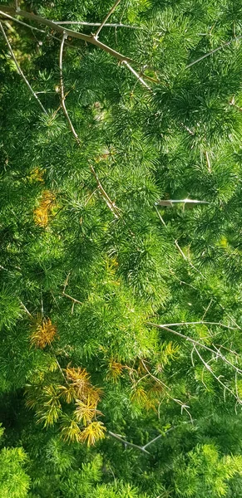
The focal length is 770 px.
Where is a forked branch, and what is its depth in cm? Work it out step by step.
Position in the image: (77, 138)
Opposite edges: (64, 31), (116, 217)
Size in pixels = sqrt((116 - 64)**2 + (217 - 31)**2) = 193 px
Actual size ~ 32.0 cm
Depth = focal length * actual size / size in pixels = 770 * 32.0 / 193 = 127.7 cm
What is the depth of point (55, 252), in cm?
142.5
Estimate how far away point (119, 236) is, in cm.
125.5
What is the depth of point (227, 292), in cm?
171.1
